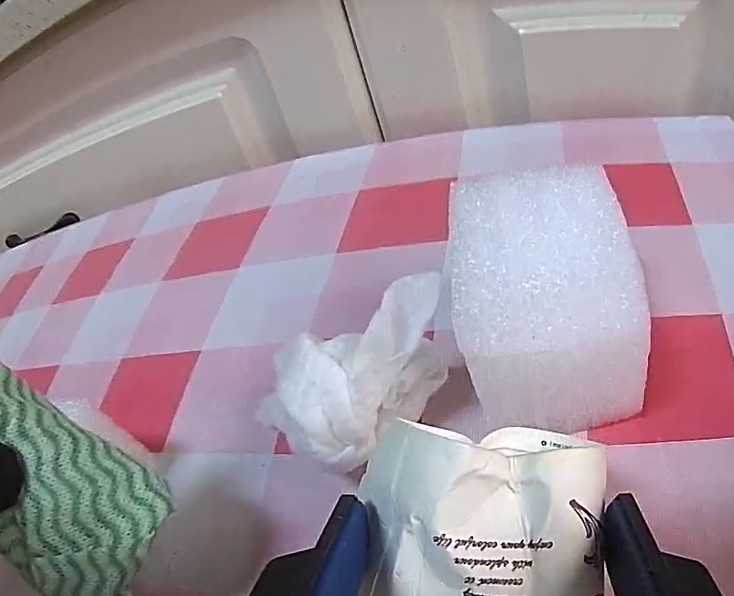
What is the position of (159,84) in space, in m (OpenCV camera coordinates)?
(-0.156, -0.156, 0.373)

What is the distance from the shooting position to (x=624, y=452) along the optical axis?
16.0cm

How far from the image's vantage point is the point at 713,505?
5.38 inches

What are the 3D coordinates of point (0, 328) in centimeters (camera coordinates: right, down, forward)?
(-29.2, 1.2, 37.7)

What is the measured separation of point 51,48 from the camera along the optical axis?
1.144 ft

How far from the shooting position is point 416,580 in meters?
0.10

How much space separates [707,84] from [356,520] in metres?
0.33

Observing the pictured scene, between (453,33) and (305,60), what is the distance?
0.311ft

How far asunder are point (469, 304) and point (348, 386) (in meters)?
0.04

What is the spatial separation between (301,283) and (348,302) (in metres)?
0.03

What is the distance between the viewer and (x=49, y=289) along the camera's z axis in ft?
1.25

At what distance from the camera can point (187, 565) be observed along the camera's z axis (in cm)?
18.3

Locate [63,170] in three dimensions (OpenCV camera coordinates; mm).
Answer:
(-274, -119, 444)

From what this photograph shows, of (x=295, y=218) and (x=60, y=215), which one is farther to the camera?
(x=60, y=215)

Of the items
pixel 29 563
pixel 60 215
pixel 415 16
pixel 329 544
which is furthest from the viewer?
pixel 60 215

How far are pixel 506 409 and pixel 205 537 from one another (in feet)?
0.39

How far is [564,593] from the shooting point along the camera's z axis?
0.10m

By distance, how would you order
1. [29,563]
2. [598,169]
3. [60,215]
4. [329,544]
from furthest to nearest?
[60,215] > [598,169] > [29,563] > [329,544]

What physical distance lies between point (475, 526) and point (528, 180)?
11.4 centimetres

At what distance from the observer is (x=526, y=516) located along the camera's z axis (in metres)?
0.10

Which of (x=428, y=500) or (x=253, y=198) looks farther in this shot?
(x=253, y=198)

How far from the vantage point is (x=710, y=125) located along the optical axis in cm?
27.6

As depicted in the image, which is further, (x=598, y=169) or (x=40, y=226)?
(x=40, y=226)
